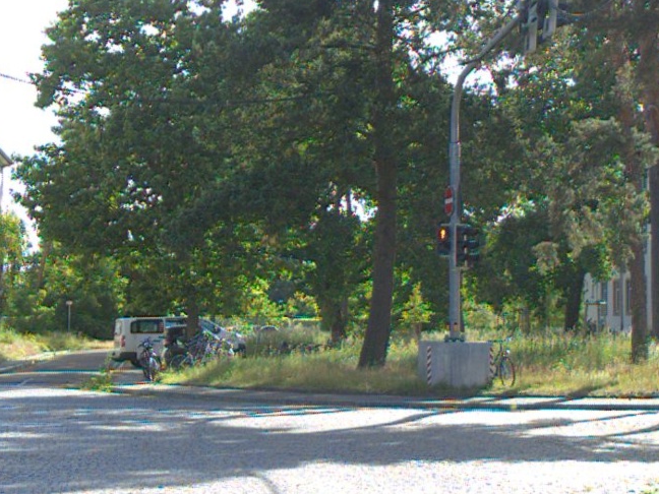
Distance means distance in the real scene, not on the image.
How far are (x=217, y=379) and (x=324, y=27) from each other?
30.3ft

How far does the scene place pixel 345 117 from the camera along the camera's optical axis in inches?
1556

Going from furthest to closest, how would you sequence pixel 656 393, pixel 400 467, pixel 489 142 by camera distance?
pixel 489 142
pixel 656 393
pixel 400 467

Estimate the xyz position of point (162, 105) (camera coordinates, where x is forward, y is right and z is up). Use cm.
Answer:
(5265, -536, 433)

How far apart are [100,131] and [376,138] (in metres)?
15.0

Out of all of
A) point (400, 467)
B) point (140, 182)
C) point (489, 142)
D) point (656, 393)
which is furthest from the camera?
point (140, 182)

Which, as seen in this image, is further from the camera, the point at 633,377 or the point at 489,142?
the point at 489,142

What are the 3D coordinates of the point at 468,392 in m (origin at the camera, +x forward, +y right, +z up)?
(34.34, 2.89, -2.90)

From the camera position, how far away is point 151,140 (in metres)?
52.0

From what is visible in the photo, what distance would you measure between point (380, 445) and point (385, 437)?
1455 millimetres

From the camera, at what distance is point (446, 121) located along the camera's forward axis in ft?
125

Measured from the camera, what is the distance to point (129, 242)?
5591 cm

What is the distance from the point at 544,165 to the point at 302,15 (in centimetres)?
670

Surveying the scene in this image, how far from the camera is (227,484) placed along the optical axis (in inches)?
611

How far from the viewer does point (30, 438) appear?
72.7 ft

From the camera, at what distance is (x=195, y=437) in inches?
882

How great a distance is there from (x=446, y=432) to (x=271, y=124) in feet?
63.7

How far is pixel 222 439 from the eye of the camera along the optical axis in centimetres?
2207

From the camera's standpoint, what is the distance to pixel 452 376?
115ft

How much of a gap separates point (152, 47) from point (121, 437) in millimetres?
34861

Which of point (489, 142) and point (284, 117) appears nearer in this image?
point (489, 142)

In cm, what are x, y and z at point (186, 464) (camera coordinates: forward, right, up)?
(1794, -157, -228)

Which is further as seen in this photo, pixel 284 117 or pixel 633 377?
pixel 284 117
